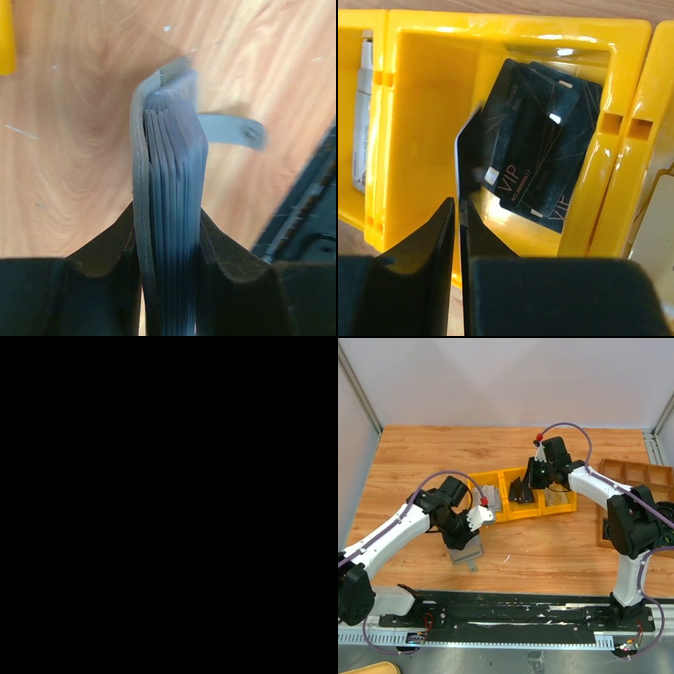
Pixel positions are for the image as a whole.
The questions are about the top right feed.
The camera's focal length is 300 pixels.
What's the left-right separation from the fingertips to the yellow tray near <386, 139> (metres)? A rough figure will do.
0.04 m to the left
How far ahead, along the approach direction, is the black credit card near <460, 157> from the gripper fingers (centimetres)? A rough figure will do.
approx. 5 cm
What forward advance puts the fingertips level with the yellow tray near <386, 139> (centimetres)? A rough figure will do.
approx. 4 cm
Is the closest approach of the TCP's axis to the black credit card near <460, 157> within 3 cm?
yep
